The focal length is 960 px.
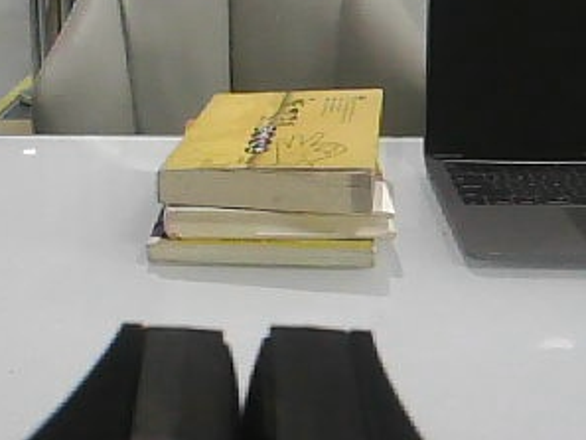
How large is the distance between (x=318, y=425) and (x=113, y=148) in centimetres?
82.0

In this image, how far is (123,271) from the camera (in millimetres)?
640

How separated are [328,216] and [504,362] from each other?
0.159 m

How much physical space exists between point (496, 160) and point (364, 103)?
0.141 m

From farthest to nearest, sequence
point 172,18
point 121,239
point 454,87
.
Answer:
1. point 172,18
2. point 454,87
3. point 121,239

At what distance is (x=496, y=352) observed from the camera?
1.797 feet

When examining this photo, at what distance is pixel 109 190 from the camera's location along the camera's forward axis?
2.593 feet

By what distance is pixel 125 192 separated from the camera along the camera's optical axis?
786 mm

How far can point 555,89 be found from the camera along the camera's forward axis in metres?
0.832

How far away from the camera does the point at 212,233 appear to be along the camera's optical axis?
2.125 ft

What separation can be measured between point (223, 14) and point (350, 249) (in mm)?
631

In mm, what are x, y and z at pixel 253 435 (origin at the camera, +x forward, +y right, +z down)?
(97, -4, 21)

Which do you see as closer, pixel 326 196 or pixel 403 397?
pixel 403 397

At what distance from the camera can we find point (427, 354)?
544 millimetres

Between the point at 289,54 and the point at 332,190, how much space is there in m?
0.595

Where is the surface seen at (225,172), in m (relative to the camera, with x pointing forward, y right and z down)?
(0.637, -0.044, -0.031)

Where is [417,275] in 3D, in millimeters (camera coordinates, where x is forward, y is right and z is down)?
(643, 81, 36)

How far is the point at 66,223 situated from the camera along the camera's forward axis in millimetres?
720

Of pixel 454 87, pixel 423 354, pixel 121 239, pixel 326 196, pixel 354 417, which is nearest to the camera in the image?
pixel 354 417

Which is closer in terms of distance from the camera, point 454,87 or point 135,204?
point 135,204

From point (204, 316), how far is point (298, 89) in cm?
66.2

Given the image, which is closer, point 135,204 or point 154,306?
point 154,306

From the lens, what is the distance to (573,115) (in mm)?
837
